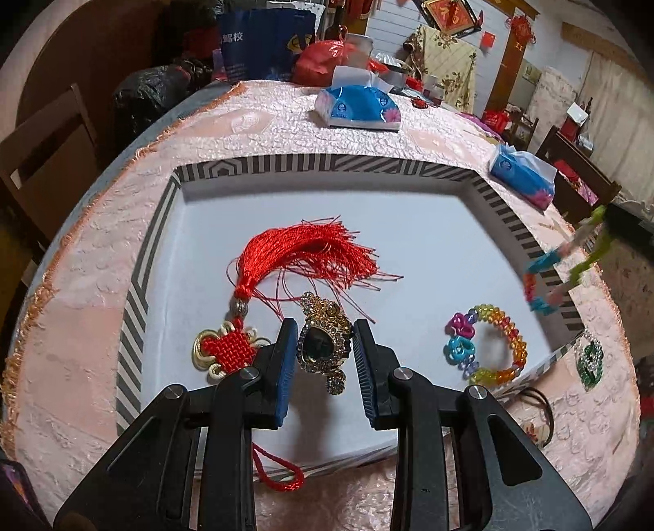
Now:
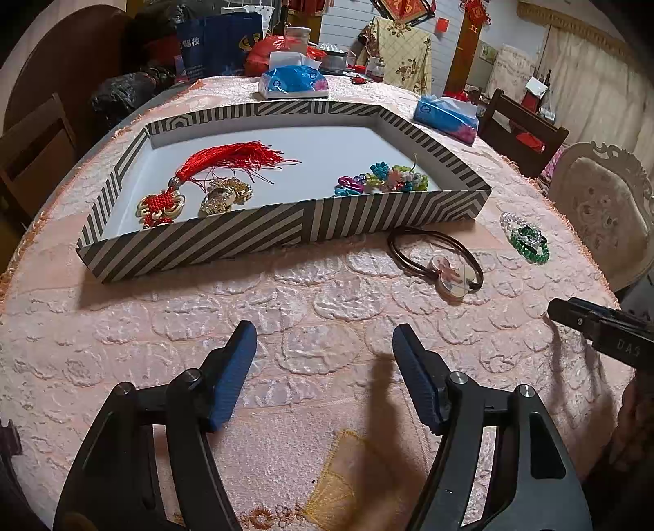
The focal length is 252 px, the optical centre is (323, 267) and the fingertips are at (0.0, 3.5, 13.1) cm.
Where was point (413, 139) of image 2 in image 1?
[506, 224]
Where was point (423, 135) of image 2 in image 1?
[519, 224]
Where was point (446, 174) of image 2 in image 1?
[538, 285]
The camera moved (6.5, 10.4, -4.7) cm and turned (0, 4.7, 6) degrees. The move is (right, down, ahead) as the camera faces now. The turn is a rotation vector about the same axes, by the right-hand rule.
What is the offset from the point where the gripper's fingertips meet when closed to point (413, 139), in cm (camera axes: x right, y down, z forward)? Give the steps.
Same point in image 1: (506, 224)
Lens distortion: too large to triangulate
Depth: about 27.2 cm
Right of the camera: about 11.3 cm
Down from the camera: about -16.1 cm
From the fingertips = (right, down, depth) - fingertips = (11.3, -16.1, 27.2) - (0.0, 3.5, 13.1) = (11.3, -19.6, 14.1) cm
Between the fingers? no
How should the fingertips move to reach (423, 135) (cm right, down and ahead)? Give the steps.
Same point in image 1: (519, 224)
Lens distortion: too large to triangulate
Depth: about 25.9 cm
Right of the camera: about 12.1 cm
Down from the camera: about -16.0 cm
From the fingertips = (right, down, depth) - fingertips = (12.1, -16.0, 25.9) - (0.0, 3.5, 13.1) = (12.1, -19.5, 12.8) cm
Between the fingers? no
